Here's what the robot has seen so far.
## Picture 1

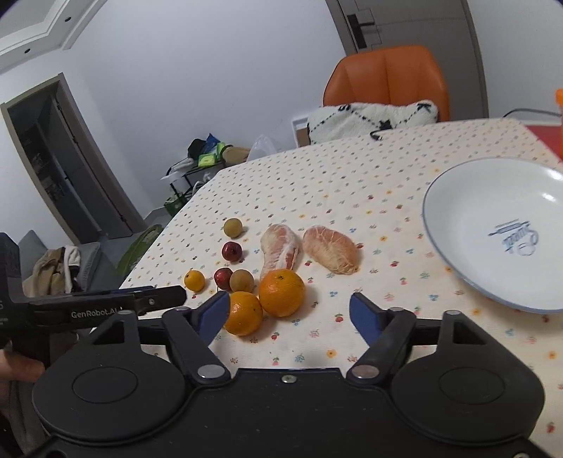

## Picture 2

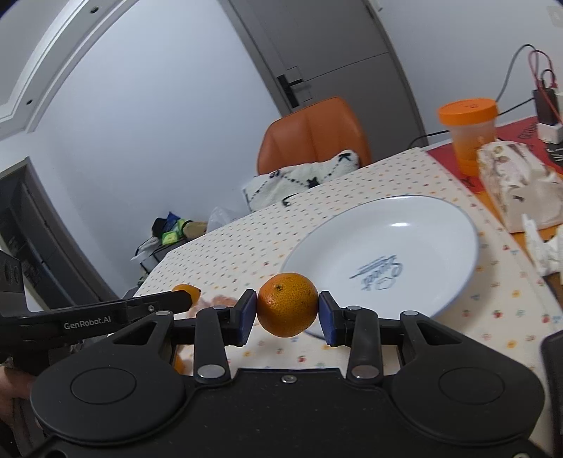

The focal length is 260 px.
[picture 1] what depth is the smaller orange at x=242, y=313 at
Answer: The camera is 0.21 m from the smaller orange at x=242, y=313.
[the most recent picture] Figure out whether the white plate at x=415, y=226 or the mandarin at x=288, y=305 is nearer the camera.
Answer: That's the mandarin.
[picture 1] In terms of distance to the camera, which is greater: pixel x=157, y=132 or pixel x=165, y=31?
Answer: My answer is pixel x=157, y=132.
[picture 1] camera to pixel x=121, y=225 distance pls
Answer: Estimated at 2.57 m.
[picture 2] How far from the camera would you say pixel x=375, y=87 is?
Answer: Looks like 1.45 m.
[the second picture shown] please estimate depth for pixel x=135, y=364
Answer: Roughly 0.05 m.
